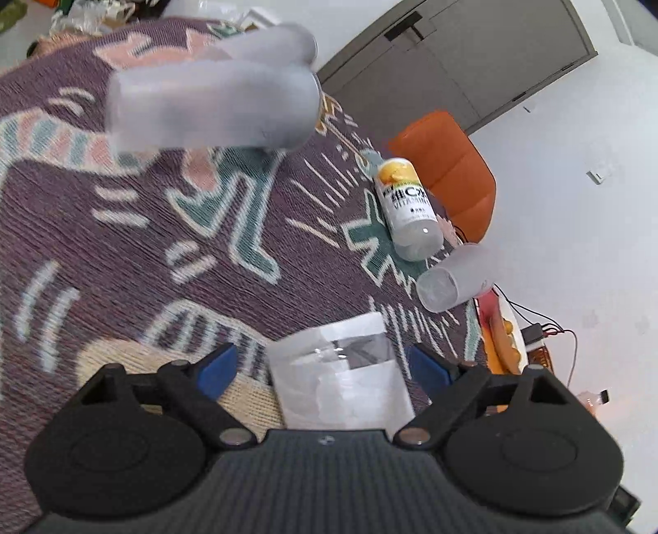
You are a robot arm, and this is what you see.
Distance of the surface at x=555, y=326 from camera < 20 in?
no
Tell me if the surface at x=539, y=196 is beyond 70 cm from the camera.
yes
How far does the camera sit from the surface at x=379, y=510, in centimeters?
Approximately 3.9 cm.
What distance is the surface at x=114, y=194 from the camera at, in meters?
I'd say 0.141 m.
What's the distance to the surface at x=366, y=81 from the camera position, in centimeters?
I'd estimate 142.6 cm.
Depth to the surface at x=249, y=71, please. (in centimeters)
Roughly 17.6 cm from the viewpoint.
